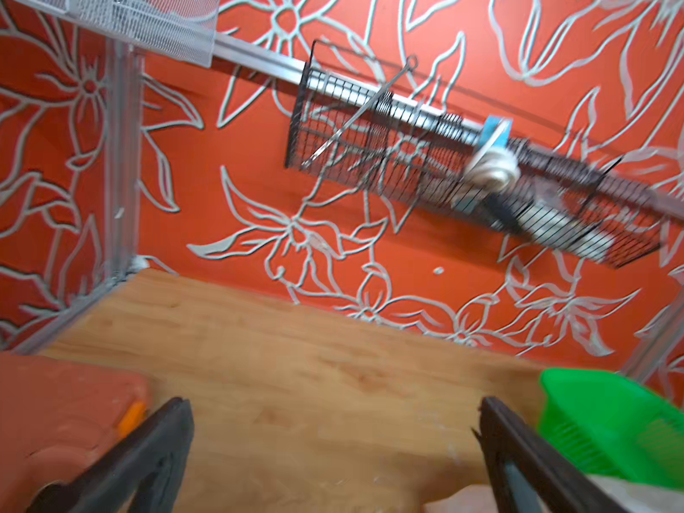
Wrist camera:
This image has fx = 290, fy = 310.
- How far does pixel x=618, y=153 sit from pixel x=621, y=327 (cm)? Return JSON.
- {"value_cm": 39.8}
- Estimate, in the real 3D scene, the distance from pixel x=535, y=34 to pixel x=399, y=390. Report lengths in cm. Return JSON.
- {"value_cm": 56.8}
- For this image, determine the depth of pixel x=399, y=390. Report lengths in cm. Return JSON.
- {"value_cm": 47.0}
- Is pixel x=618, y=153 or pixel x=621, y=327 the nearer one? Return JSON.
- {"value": "pixel x=618, y=153"}
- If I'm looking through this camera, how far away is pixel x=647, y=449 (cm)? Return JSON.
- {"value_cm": 48.5}
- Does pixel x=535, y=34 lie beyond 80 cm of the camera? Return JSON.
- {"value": false}
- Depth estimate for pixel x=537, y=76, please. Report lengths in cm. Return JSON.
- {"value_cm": 47.0}
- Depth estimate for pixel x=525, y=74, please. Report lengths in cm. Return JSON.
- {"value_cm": 46.7}
